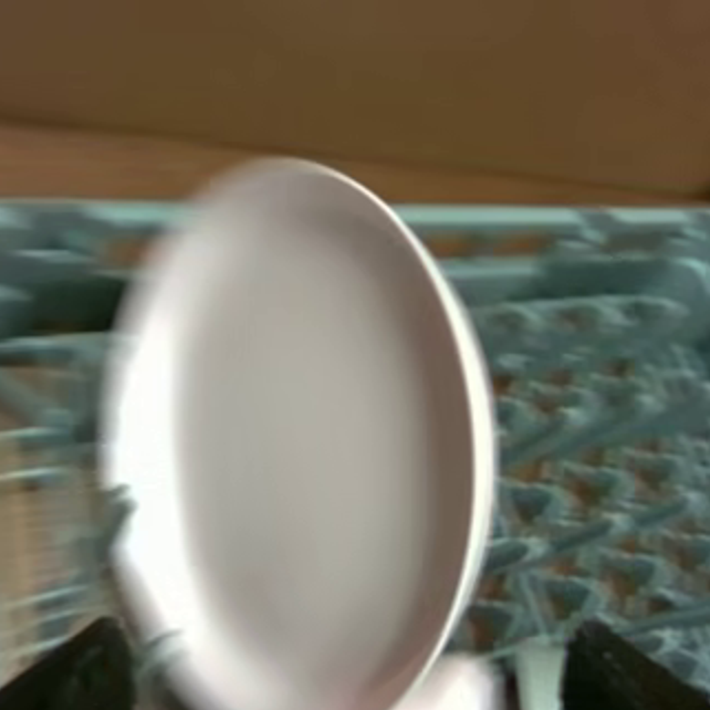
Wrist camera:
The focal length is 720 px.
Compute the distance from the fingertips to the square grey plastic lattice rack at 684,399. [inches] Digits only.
17
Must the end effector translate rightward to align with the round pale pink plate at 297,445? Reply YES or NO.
NO
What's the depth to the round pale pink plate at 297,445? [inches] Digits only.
10
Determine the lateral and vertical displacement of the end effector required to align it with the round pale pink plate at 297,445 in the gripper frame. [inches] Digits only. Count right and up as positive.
(-1, -2)
